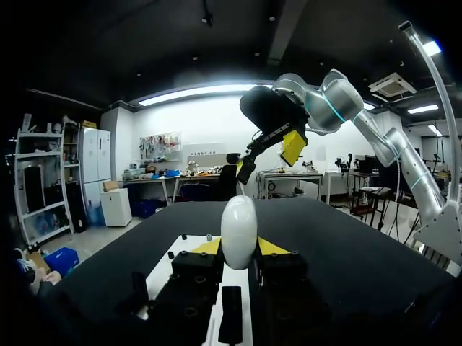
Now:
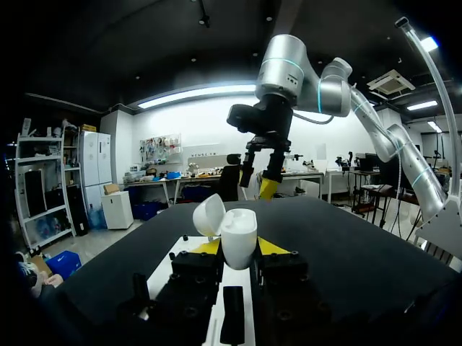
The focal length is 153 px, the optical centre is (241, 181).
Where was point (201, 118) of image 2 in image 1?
[201, 117]
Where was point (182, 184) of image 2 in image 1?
[181, 182]
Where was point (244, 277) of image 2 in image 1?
[242, 277]
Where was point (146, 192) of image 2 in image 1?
[145, 190]
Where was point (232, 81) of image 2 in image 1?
[233, 80]
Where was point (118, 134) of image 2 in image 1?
[118, 131]
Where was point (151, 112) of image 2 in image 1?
[151, 110]
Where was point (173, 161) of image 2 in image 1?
[173, 159]
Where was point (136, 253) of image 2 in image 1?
[134, 251]
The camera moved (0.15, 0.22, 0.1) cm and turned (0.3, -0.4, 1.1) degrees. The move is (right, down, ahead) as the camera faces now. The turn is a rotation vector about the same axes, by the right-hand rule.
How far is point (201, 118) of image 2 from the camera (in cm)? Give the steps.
Match in image 1: (201, 117)
Lens distortion: too large to triangulate
Depth ≈ 300.1 cm
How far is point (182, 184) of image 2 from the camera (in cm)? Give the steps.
Match in image 1: (181, 182)
Lens distortion: small
With the camera's turn undone = (181, 182) rotated by (-0.3, 0.4, -1.1) degrees = (182, 184)
Parallax in x = 182 - 182 = 0 px, too small to triangulate
Depth ≈ 280.0 cm
